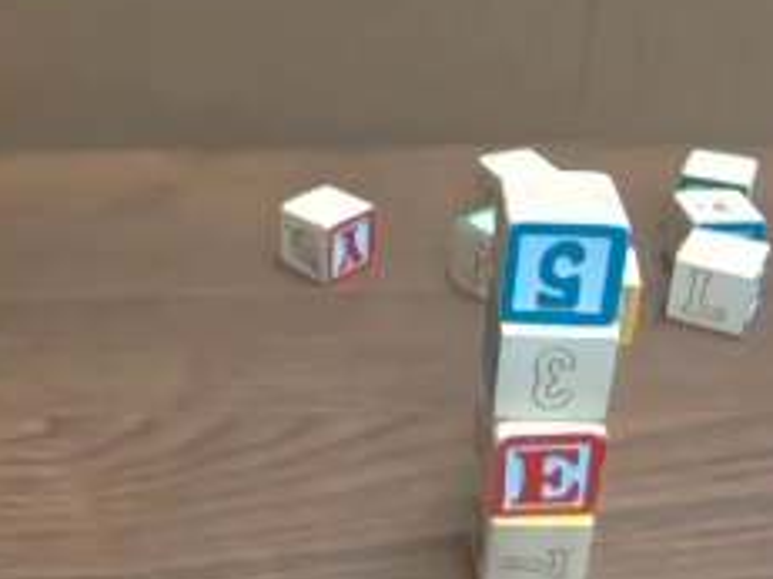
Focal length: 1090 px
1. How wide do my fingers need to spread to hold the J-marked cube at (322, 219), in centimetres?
About 4.0 cm across.
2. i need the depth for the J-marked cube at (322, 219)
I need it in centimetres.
Its depth is about 47.2 cm.
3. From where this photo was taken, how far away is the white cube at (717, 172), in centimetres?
Somewhere near 49.7 cm.
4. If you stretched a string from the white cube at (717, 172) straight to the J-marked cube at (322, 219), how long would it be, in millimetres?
It comes to 187 mm.
